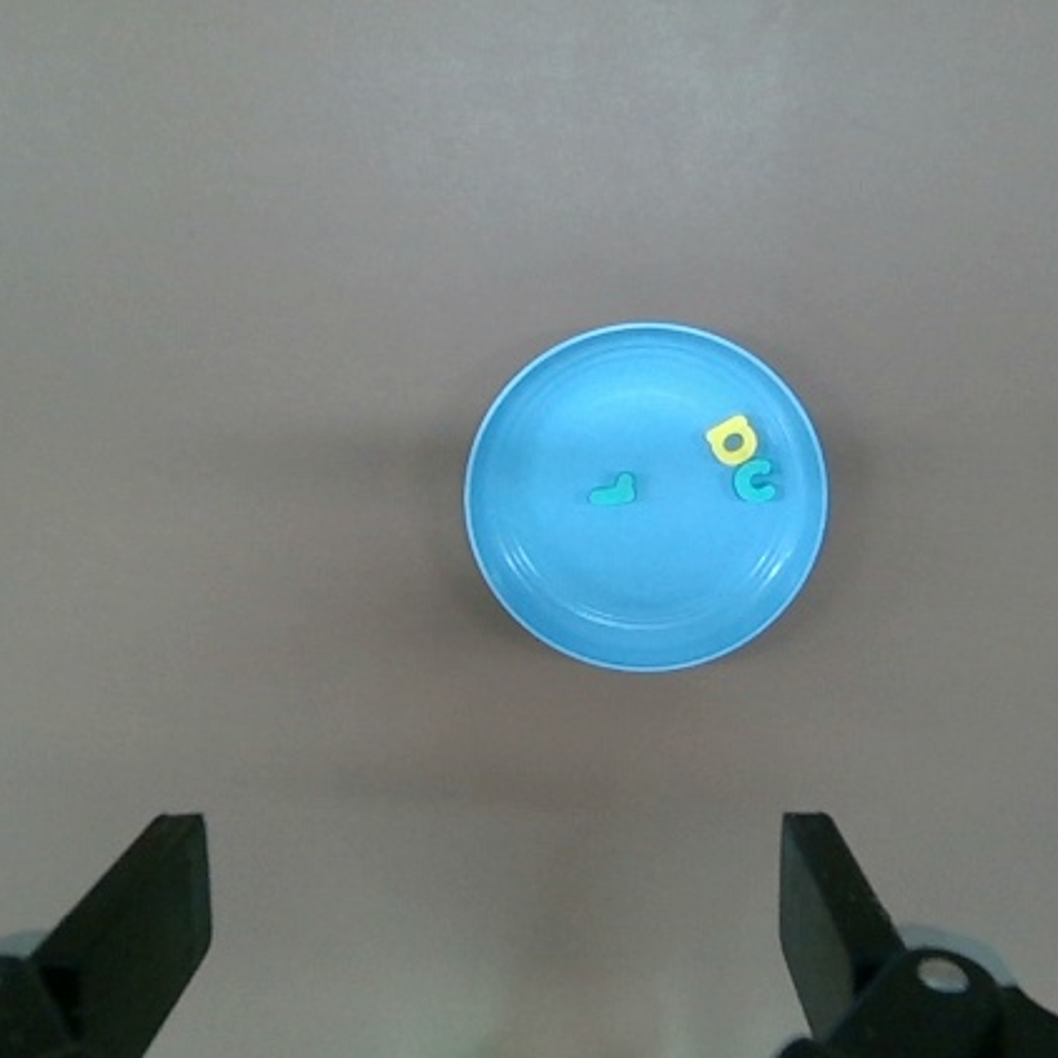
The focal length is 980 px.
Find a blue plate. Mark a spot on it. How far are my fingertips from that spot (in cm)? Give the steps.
Where the fingertips would meet: at (498, 834), depth ≈ 16.4 cm
Blue plate: at (648, 492), depth ≈ 54.7 cm
Forward = object depth − fingertip depth = 54.7 − 16.4 = 38.3 cm
Right of the fingertips ≈ 6.0 cm
Down from the fingertips ≈ -4.8 cm
Total distance = √(forward² + right² + down²) = √(38.3² + 6.0² + (-4.8)²) = 39.1 cm
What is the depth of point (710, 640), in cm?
55.1
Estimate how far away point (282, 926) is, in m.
0.636
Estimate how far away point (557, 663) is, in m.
0.581
